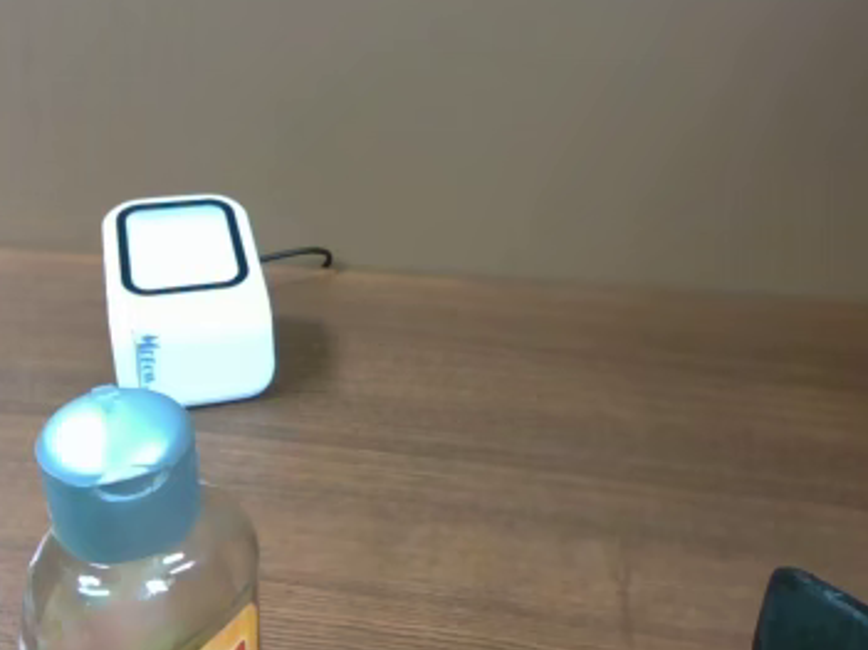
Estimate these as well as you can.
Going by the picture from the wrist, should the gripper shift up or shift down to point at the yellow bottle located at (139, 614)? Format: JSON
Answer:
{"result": "down"}
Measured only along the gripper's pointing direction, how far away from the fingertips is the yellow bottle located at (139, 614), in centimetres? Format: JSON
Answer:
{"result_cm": 5.0}
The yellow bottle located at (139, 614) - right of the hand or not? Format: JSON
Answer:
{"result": false}
